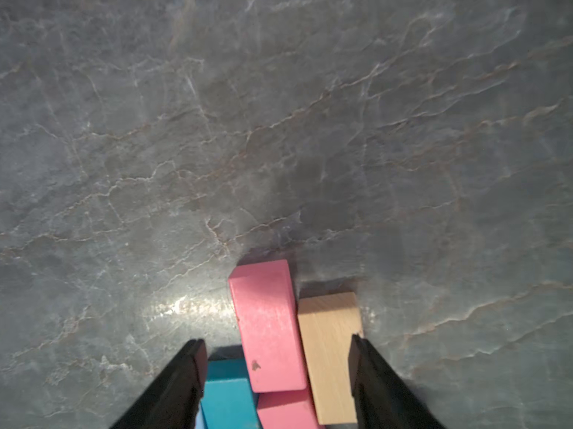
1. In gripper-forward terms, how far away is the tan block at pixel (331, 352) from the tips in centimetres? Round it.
2
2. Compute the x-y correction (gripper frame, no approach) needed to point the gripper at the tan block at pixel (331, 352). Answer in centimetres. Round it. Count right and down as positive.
(3, 2)
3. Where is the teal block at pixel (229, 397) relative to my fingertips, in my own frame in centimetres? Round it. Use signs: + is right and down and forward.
(-3, 6, 2)
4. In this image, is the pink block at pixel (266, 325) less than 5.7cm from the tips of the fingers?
yes
